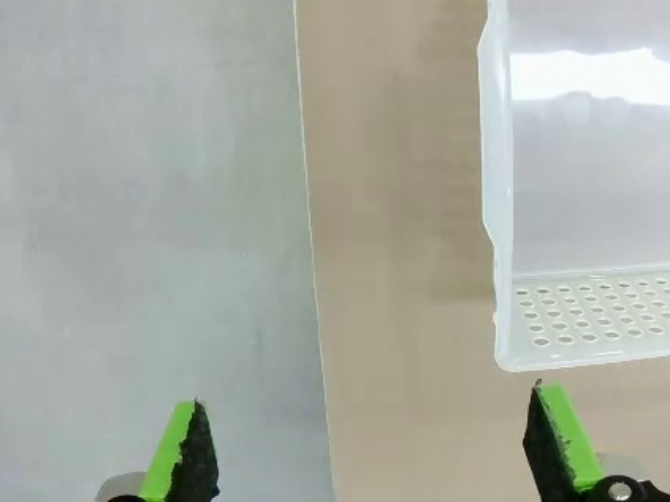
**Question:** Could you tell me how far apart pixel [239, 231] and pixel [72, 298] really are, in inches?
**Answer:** Around 19.7 in.

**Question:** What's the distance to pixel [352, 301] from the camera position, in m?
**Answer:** That's 0.326 m.

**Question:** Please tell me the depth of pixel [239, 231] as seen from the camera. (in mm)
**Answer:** It's about 1240 mm away.

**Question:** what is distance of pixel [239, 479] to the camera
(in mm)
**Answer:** I'd estimate 1489 mm.

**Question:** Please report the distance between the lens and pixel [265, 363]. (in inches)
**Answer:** Close to 53.1 in.

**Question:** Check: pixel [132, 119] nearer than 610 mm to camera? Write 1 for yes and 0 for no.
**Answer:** 0

